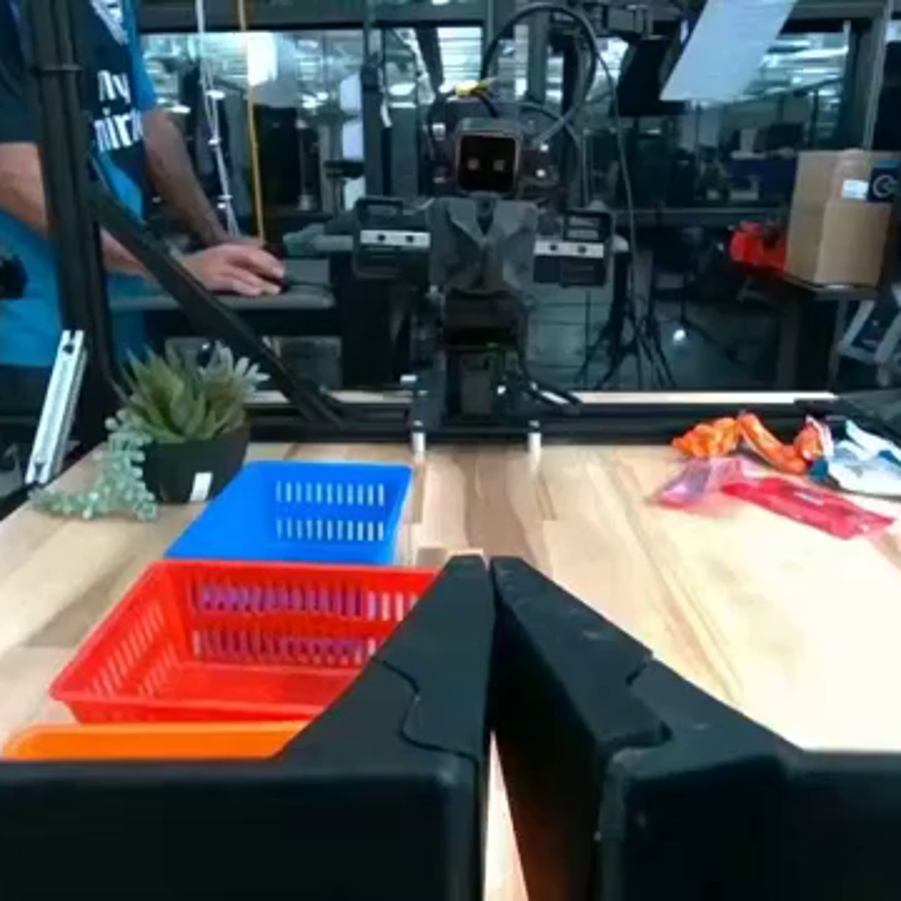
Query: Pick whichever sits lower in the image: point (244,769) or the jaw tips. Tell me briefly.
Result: Point (244,769) is lower in the image.
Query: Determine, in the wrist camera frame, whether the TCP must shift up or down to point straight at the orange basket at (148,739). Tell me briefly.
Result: The gripper should go down.
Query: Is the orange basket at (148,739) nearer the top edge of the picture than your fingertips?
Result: No.
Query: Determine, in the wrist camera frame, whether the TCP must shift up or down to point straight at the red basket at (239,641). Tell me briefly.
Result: The gripper should go down.
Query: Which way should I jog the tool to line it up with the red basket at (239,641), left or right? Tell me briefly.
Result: Left for the red basket at (239,641).
